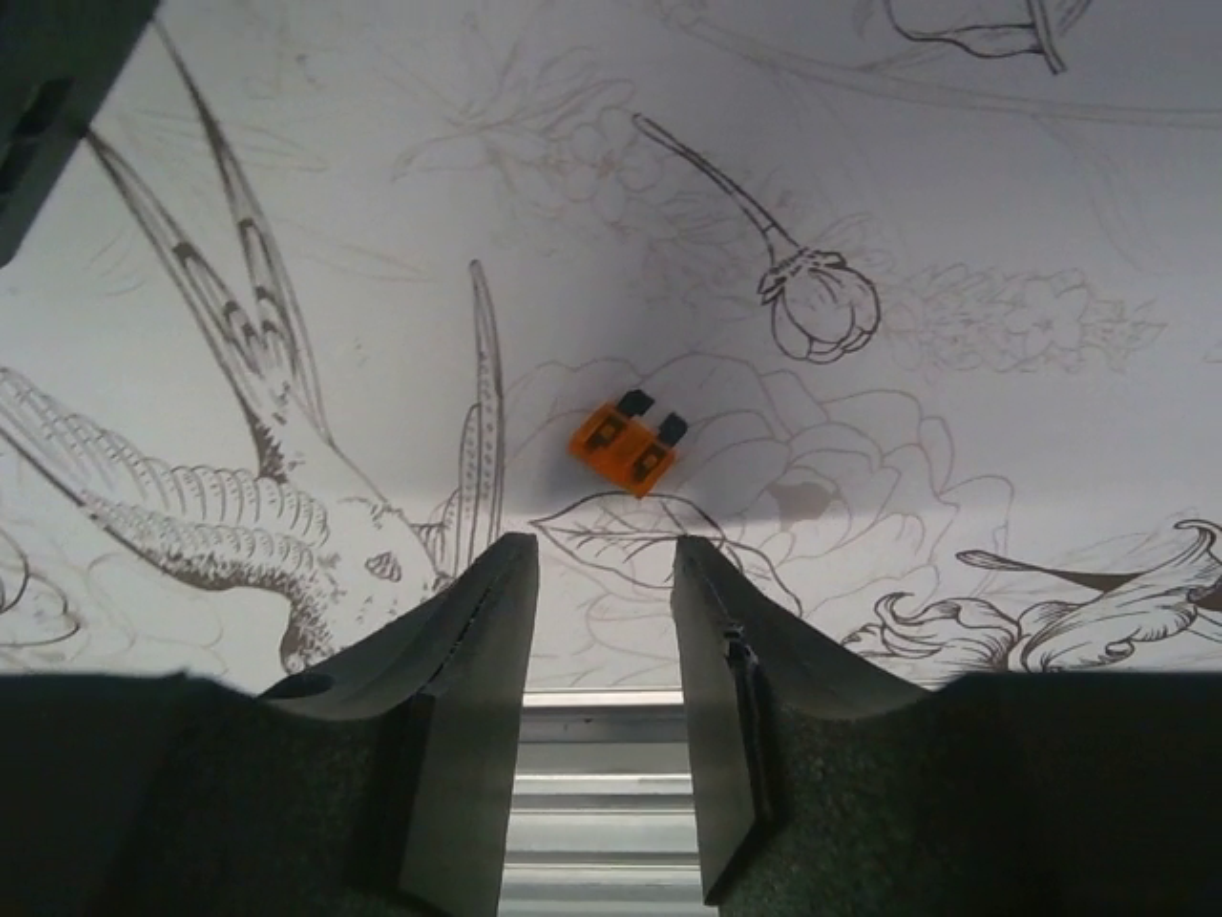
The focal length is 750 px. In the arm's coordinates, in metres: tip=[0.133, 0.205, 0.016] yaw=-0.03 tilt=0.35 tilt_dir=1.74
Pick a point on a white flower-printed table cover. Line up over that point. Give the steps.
White flower-printed table cover: at (898, 239)
Going straight down, the gripper lands at: (595, 515)
Error right in the image ≈ 0.052 m
Error up in the image ≈ 0.060 m
Image right, in the arm's axes = (cos(yaw), sin(yaw)) = (cos(-0.03), sin(-0.03)) = (1.000, -0.030)
Image up, in the arm's axes = (-sin(yaw), cos(yaw)) = (0.030, 1.000)
Move = error right * image right + error up * image up = 0.052 * (1.000, -0.030) + 0.060 * (0.030, 1.000) = (0.054, 0.058) m
Goal = tip + move = (0.133, 0.205) + (0.054, 0.058) = (0.187, 0.263) m
Length of the move = sqrt(0.054^2 + 0.058^2) = 0.079 m
Lined up before moving (within 0.02 m)? 0.079 >= 0.02, so no
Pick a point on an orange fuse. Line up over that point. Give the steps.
Orange fuse: at (631, 453)
Going straight down, the gripper lands at: (595, 515)
Error right in the image ≈ 0.007 m
Error up in the image ≈ 0.017 m
Image right, in the arm's axes = (cos(yaw), sin(yaw)) = (cos(-0.03), sin(-0.03)) = (1.000, -0.030)
Image up, in the arm's axes = (-sin(yaw), cos(yaw)) = (0.030, 1.000)
Move = error right * image right + error up * image up = 0.007 * (1.000, -0.030) + 0.017 * (0.030, 1.000) = (0.008, 0.017) m
Goal = tip + move = (0.133, 0.205) + (0.008, 0.017) = (0.141, 0.222) m
Length of the move = sqrt(0.008^2 + 0.017^2) = 0.019 m
Lined up before moving (within 0.02 m)? 0.019 < 0.02, so yes
